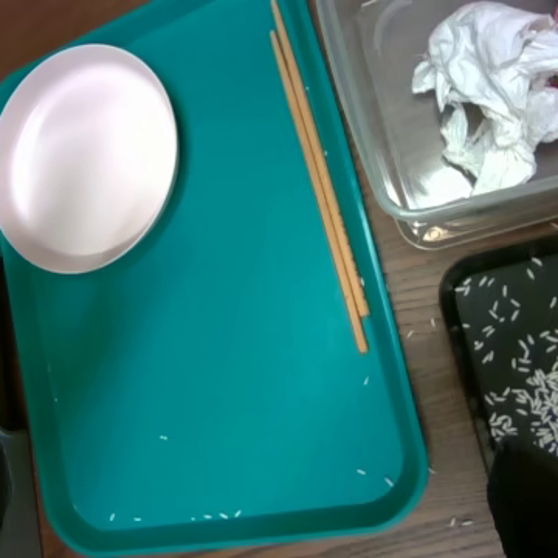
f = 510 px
Q1. how far left or right do the fingers have to go to be in line with the teal tray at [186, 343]
A1. Just about 0.048 m left.

Q2. how far forward must the claw go to be level with the teal tray
A2. 0.257 m ahead.

